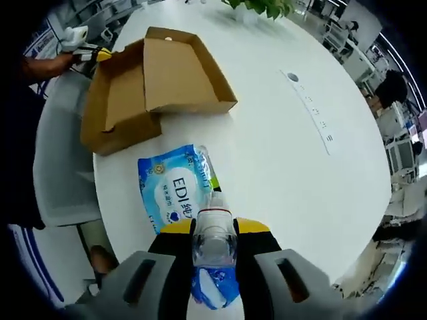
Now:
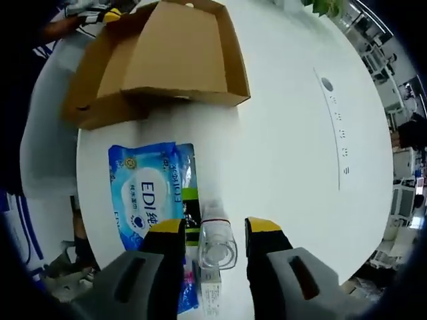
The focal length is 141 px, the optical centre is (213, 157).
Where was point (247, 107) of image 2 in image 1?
[236, 110]
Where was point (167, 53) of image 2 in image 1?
[170, 80]
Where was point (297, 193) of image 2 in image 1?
[293, 164]
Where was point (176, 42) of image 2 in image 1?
[173, 71]
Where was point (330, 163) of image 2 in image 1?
[312, 135]
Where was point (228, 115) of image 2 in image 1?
[224, 119]
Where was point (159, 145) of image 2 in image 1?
[182, 148]
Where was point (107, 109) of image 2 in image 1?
[130, 128]
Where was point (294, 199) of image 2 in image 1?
[292, 169]
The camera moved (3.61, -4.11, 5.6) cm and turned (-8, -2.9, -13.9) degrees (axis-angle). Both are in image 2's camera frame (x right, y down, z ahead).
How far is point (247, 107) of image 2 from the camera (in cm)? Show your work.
Match in image 1: (236, 110)
Lens distortion: too large to triangulate
Estimated depth ~ 21.6 cm
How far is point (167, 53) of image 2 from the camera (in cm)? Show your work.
Match in image 1: (170, 80)
Lens distortion: too large to triangulate
Estimated depth ~ 15.3 cm
